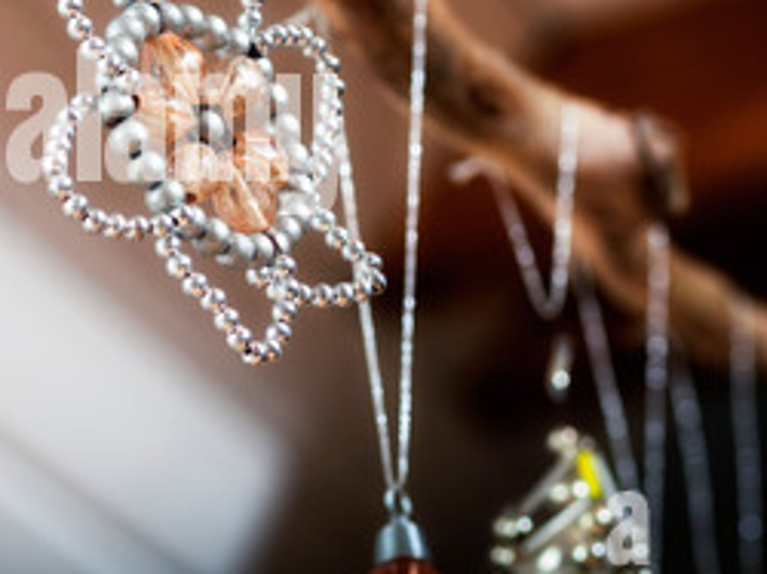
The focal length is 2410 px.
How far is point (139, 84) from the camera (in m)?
0.456
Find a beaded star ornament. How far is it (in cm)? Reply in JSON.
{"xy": [207, 139], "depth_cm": 46.5}
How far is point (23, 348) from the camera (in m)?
0.839
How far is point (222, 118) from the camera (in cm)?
46.7
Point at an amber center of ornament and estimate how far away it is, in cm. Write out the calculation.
Position in the image: (213, 130)
Edge pixels: (161, 35), (268, 225)
Apparent size = √((268 - 161)² + (225 - 35)²) = 218 px
Real size ≈ 4.2 cm
Depth = focal length · real size / apparent size = 2410 · 4.2 / 218 = 46.4 cm
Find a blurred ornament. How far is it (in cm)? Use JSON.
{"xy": [572, 532], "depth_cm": 57.1}
